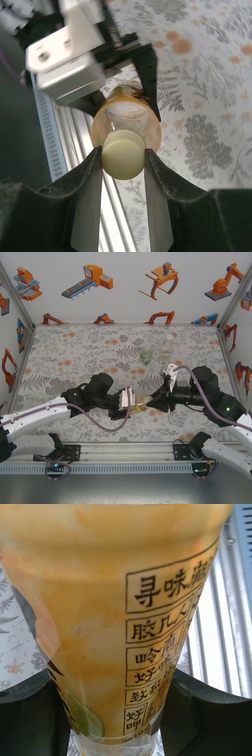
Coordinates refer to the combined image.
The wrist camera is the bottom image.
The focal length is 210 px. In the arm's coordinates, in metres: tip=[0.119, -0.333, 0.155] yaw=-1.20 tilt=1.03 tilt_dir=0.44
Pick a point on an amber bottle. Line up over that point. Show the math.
Amber bottle: at (104, 609)
Where the gripper would land: (114, 656)
Gap right in the picture ≈ 0.012 m, after correcting for the viewing angle (in raw pixels, the point is left of the landing spot)
Gap up in the picture ≈ 0.007 m
Picture right, in the arm's axes = (cos(yaw), sin(yaw)) = (cos(-1.20), sin(-1.20)) = (0.362, -0.932)
Picture up, in the arm's axes = (-sin(yaw), cos(yaw)) = (0.932, 0.362)
Move = gap right × picture right + gap up × picture up = 0.012 × (0.362, -0.932) + 0.007 × (0.932, 0.362) = (0.011, -0.009) m
Goal = tip + move = (0.119, -0.333) + (0.011, -0.009) = (0.130, -0.342) m
Length of the move = √(0.011² + (-0.009)²) = 0.014 m
Lined up already (within 0.02 m)? 0.014 < 0.02, so yes
